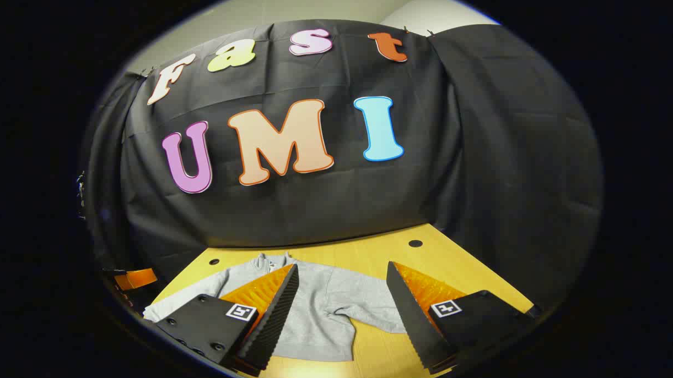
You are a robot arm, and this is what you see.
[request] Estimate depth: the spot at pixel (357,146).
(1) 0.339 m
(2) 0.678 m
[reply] (2) 0.678 m
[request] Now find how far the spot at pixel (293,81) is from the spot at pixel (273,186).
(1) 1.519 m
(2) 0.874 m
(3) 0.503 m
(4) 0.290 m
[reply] (3) 0.503 m
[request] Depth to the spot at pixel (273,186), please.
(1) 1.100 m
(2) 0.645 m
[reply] (2) 0.645 m
